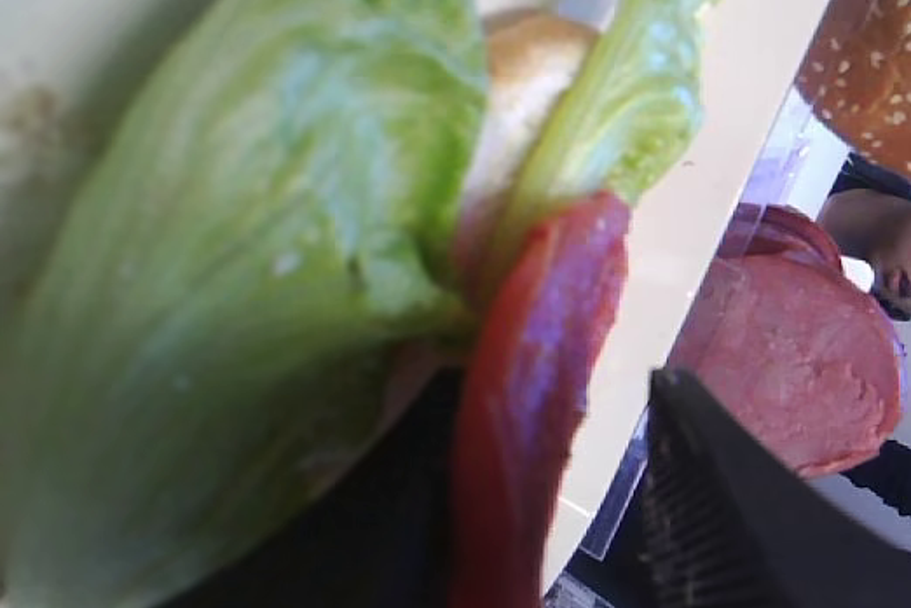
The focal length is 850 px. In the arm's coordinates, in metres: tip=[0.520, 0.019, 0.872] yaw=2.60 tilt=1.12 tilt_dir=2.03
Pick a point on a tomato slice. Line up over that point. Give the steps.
Tomato slice: at (526, 449)
Going straight down, the gripper lands at: (395, 340)
Error right in the image ~ -0.013 m, after correcting for the viewing angle (in raw pixels, the point is right of the landing spot)
Error up in the image ~ 0.019 m, after correcting for the viewing angle (in raw pixels, the point is below the landing spot)
Image right, in the arm's axes = (cos(yaw), sin(yaw)) = (cos(2.60), sin(2.60)) = (-0.857, 0.516)
Image up, in the arm's axes = (-sin(yaw), cos(yaw)) = (-0.516, -0.857)
Move = error right * image right + error up * image up = -0.013 * (-0.857, 0.516) + 0.019 * (-0.516, -0.857) = (0.001, -0.023) m
Target = tip + move = (0.520, 0.019) + (0.001, -0.023) = (0.521, -0.004) m
Length of the move = sqrt(0.001**2 + (-0.023)**2) = 0.023 m
Lined up to begin with (within 0.02 m)? 0.023 >= 0.02, so no
